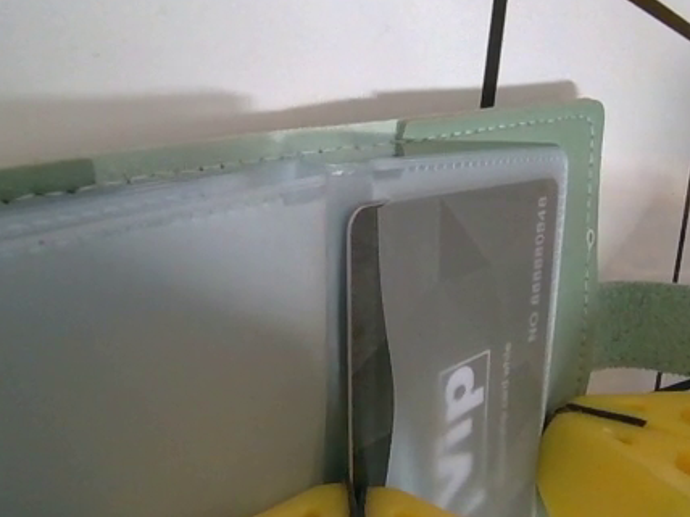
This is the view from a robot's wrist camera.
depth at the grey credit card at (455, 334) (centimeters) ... 10.0
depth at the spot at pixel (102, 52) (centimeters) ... 6.8
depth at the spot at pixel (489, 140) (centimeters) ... 10.8
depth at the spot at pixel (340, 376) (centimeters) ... 8.8
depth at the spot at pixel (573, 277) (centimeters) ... 13.0
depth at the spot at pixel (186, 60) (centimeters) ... 7.4
